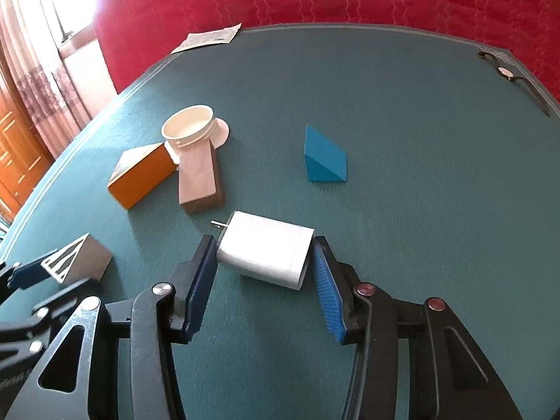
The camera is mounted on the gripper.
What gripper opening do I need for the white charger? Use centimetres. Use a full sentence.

The width across the white charger works out to 3.0 cm.

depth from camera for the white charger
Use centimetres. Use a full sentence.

In camera coordinates, the white charger has a depth of 11.3 cm.

